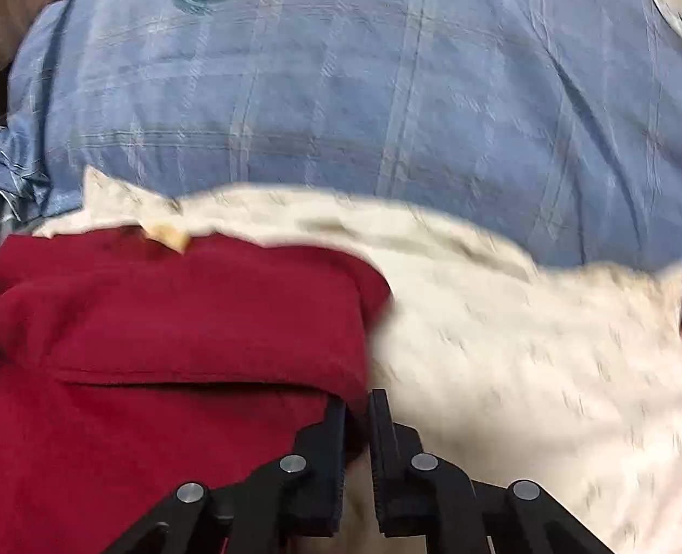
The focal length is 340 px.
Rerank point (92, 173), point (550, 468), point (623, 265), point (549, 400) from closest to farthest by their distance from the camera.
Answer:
point (550, 468) → point (549, 400) → point (623, 265) → point (92, 173)

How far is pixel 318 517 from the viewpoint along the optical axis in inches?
2.34

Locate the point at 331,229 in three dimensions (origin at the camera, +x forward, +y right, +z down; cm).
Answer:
(31.4, -0.9, -4.5)

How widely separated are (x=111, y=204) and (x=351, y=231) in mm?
298

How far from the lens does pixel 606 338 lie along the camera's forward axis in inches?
8.55

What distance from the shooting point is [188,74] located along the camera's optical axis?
0.301 metres

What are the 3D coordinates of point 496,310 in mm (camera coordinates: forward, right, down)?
(244, 123, 25)

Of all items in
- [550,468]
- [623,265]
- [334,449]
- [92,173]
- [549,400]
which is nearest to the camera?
[334,449]

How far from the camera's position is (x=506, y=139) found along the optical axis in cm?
26.7

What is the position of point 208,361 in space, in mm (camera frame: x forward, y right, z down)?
(129, -56, 34)

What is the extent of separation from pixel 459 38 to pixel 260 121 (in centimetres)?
21.4

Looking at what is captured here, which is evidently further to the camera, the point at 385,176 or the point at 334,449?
the point at 385,176

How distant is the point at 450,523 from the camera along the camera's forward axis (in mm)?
51

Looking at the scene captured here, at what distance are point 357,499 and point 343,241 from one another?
22.1 cm

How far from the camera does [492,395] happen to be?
18.0cm

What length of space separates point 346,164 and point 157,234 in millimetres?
186

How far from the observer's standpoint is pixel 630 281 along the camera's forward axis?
0.882ft

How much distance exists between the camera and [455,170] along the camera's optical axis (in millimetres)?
289

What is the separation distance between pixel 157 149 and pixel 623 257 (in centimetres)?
54.2

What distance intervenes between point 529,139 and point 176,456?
35.0 centimetres

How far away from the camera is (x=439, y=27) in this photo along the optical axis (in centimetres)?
24.7

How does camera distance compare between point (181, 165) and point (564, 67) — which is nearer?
point (564, 67)

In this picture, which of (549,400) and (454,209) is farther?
(454,209)
